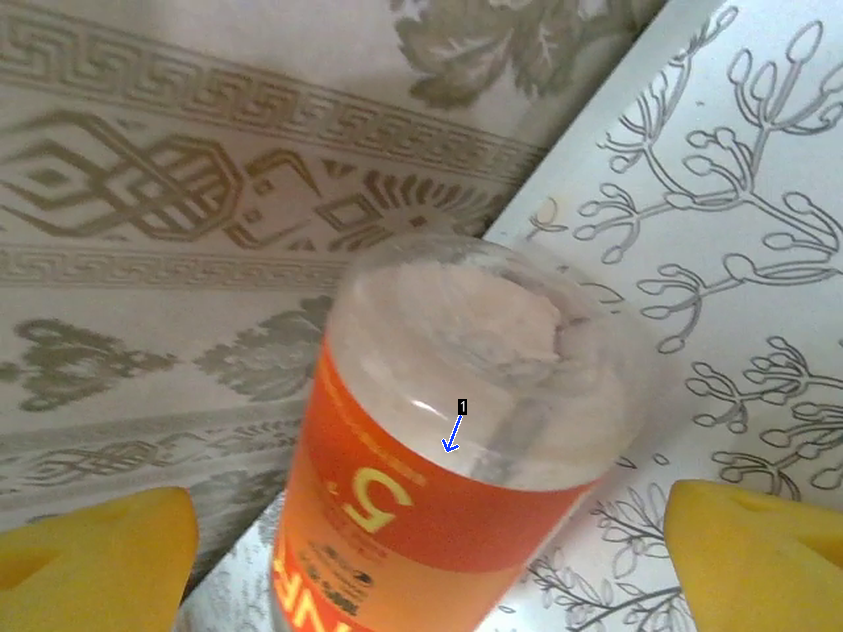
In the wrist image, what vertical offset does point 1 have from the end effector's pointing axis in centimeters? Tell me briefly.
About 2.4 centimeters up.

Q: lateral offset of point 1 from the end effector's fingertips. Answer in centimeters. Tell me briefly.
For point 1: 0.2 centimeters to the right.

